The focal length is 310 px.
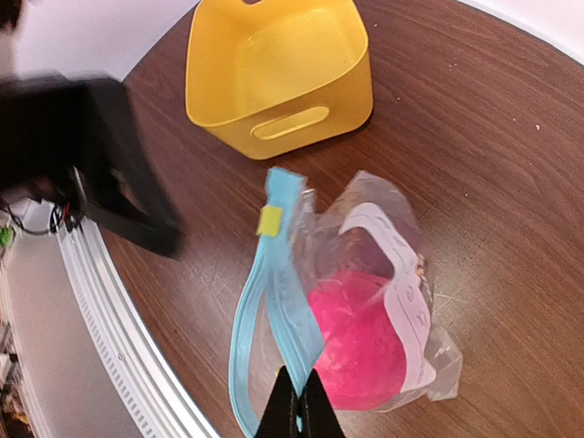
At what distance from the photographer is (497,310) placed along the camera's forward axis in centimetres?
25.3

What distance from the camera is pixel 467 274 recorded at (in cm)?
27.5

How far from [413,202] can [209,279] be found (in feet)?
0.857

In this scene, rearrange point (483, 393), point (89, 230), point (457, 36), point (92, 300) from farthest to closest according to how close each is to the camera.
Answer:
point (89, 230)
point (92, 300)
point (457, 36)
point (483, 393)

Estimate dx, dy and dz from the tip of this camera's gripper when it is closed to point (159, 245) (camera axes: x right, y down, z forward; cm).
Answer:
(-5.0, -4.4, 1.0)

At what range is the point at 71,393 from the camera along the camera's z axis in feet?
1.365

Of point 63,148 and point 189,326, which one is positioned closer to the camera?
point 63,148

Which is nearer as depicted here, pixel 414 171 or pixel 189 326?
pixel 414 171

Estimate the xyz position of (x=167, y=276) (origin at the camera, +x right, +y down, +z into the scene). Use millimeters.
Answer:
(-181, 84, 403)

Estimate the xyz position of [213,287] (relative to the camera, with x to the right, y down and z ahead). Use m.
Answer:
(-0.103, 0.088, 0.371)

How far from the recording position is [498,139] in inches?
11.71

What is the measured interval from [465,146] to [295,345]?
0.322m

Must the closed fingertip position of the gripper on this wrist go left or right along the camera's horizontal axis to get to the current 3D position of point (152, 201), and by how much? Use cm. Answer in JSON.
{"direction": "left", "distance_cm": 5.3}

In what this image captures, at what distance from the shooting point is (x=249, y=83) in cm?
44.7

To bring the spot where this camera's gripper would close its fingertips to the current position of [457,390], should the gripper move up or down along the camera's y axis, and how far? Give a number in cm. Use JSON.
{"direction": "down", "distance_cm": 11.6}

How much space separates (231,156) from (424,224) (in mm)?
269

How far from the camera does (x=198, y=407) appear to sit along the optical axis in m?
0.331

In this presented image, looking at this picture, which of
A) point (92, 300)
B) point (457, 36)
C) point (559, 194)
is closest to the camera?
point (559, 194)

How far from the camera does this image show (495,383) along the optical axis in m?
0.231

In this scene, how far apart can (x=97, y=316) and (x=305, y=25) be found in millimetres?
603

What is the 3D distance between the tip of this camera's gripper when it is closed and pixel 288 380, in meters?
0.015

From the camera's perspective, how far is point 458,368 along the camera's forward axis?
0.824 ft

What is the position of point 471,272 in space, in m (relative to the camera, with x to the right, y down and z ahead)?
(0.175, 0.055, 0.274)

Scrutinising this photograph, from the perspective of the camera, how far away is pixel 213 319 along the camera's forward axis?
35.9 centimetres

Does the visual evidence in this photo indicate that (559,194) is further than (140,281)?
No

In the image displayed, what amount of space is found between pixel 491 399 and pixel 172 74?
28.40 inches

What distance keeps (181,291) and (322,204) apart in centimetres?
21.9
